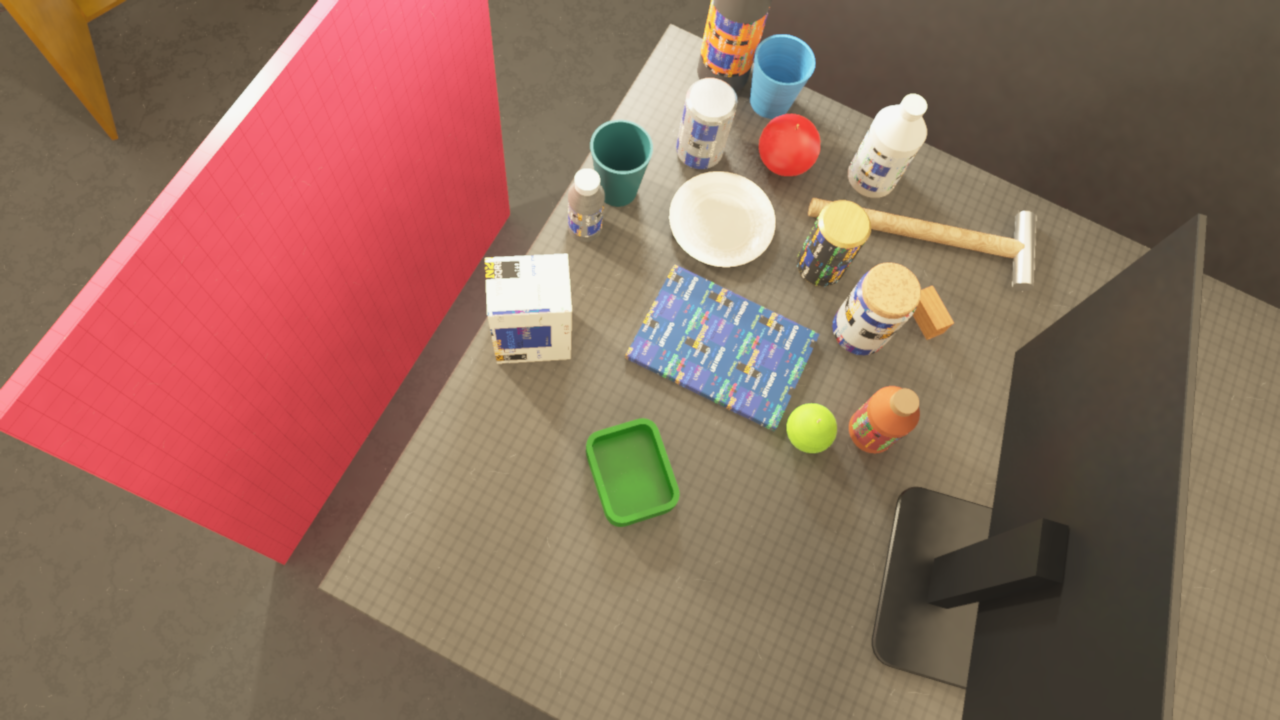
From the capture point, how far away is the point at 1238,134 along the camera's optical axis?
1364 mm

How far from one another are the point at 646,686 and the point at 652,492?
8.77 inches

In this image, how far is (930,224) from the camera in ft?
4.14

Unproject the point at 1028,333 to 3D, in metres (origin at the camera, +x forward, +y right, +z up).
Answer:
(1.245, 0.522, 0.036)

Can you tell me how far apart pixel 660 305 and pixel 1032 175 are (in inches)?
32.75

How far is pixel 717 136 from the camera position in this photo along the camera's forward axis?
47.84 inches

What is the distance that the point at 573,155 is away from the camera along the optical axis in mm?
2312

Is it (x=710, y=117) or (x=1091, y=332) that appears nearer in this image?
(x=1091, y=332)

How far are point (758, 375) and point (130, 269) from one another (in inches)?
29.12

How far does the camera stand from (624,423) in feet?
3.70

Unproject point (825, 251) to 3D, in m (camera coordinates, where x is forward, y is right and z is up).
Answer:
(1.157, 0.231, 0.135)

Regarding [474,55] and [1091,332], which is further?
[474,55]

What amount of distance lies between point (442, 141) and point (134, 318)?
0.72 metres

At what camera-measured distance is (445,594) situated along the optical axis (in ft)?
3.51

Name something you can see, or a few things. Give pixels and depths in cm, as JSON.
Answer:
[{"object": "hammer", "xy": [963, 238], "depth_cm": 126.0}, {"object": "block", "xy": [931, 314], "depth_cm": 120.3}]

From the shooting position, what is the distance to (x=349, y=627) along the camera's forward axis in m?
1.89

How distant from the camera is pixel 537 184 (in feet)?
7.47

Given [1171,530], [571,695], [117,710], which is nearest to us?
[1171,530]
